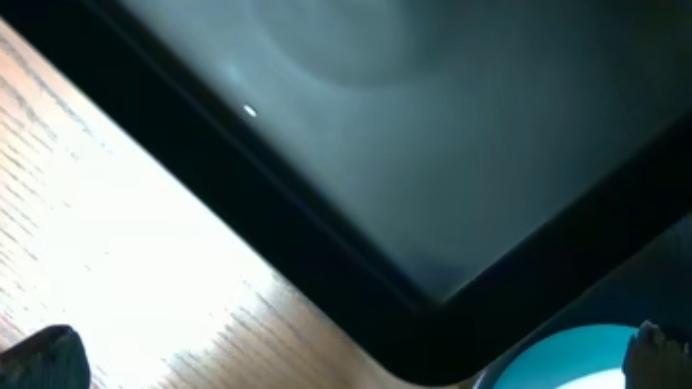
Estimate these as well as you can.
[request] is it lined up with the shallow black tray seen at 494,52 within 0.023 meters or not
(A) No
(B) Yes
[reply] A
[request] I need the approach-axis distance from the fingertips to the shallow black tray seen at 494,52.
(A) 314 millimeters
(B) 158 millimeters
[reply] B
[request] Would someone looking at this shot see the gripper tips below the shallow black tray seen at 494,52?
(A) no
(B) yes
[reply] B
